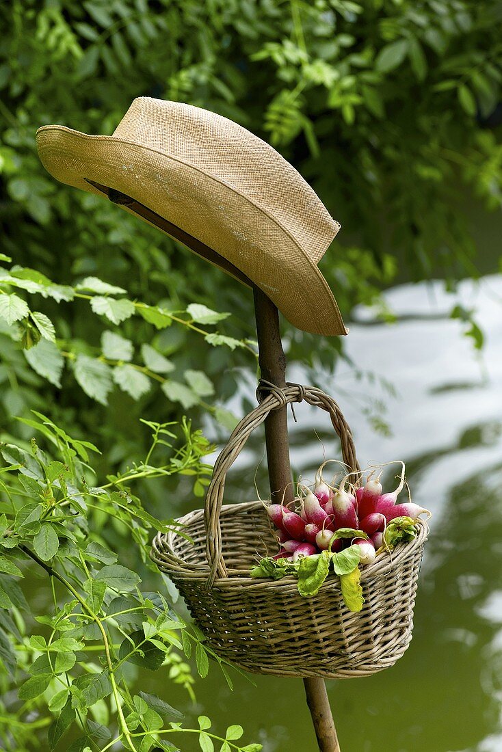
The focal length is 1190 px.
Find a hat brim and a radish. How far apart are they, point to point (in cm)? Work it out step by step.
Hat brim: pixel (200, 218), depth ≈ 111.2 cm
Radish: pixel (392, 495), depth ≈ 118.6 cm
Difference across the image ≈ 32.5 cm
Depth difference = 118.6 - 111.2 = 7.4 cm
Total distance = √(difference across the image² + depth difference²) = √(32.5² + 7.4²) = 33.3 cm
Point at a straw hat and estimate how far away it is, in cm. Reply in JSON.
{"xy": [210, 198], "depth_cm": 110.1}
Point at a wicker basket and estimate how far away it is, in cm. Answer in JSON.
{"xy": [280, 606], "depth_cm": 109.4}
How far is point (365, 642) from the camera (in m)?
1.138
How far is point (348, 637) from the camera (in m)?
1.121
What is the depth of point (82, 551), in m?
1.145
